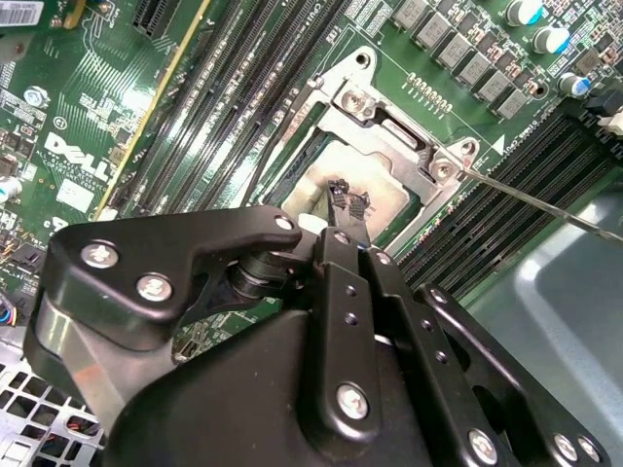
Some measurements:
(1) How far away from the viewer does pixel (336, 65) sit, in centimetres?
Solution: 14.0 centimeters from the camera.
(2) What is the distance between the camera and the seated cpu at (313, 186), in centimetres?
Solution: The depth is 15.7 centimeters.
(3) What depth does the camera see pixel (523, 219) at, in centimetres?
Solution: I'd estimate 17.2 centimeters.
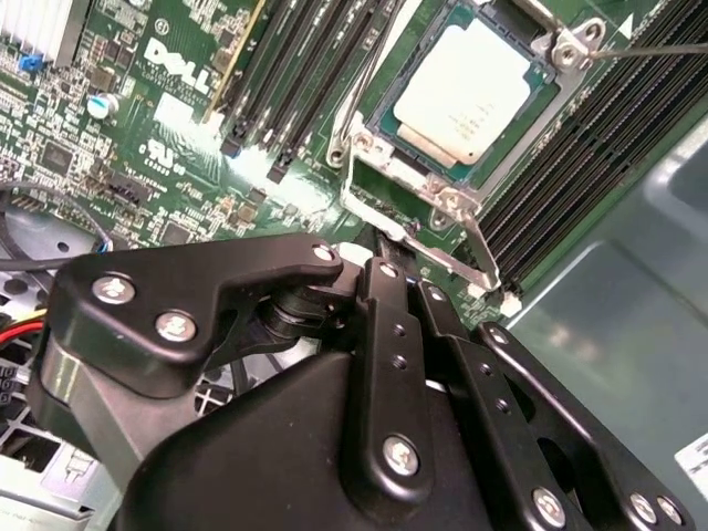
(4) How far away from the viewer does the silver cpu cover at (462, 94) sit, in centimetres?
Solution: 16.9 centimeters from the camera.
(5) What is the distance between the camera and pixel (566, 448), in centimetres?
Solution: The depth is 9.9 centimeters.
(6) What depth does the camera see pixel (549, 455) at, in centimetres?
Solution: I'd estimate 10.3 centimeters.
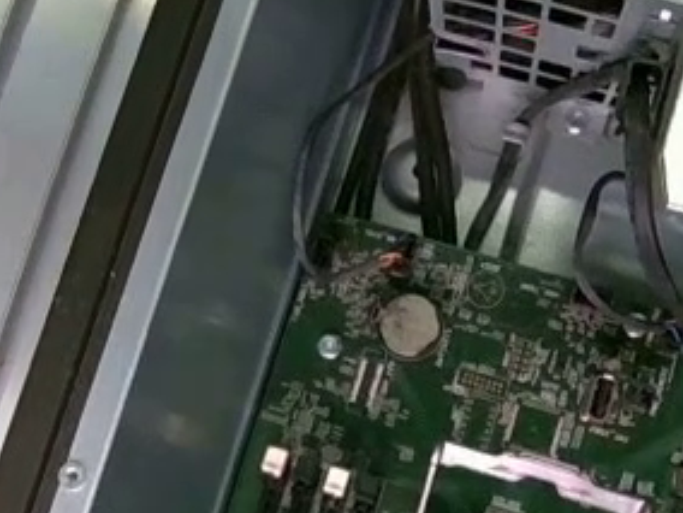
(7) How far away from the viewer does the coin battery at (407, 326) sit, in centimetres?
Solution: 30.8 centimeters from the camera.
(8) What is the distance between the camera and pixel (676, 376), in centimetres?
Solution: The depth is 30.2 centimeters.
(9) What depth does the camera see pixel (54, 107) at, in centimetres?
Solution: I'd estimate 37.0 centimeters.
